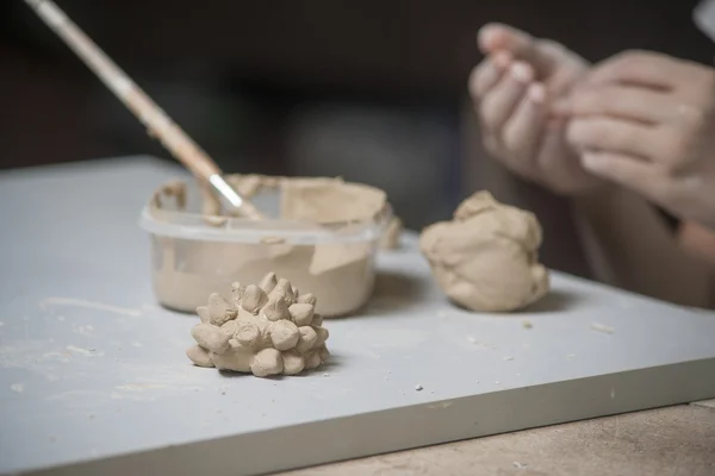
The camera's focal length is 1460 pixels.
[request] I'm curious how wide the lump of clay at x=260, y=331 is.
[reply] 3 inches.
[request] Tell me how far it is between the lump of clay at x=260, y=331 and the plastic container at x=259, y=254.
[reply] 4 inches.
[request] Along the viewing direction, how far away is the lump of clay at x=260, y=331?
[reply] 30 inches.
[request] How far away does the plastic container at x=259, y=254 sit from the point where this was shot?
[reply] 33 inches.
